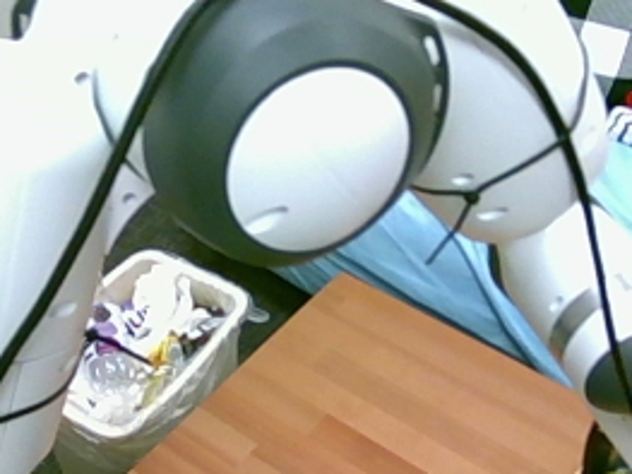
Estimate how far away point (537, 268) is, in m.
0.683
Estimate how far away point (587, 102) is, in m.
0.454
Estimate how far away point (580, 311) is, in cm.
64.5
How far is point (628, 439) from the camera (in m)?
0.805
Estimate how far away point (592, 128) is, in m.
0.462
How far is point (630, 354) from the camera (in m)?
0.618
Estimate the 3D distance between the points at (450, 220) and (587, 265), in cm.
20.6
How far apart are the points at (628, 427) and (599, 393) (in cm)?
18.4
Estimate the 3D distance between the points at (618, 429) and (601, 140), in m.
0.412
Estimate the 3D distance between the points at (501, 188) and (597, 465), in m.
0.494
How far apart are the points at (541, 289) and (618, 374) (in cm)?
8.4
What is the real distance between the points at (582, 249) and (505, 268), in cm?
6.0
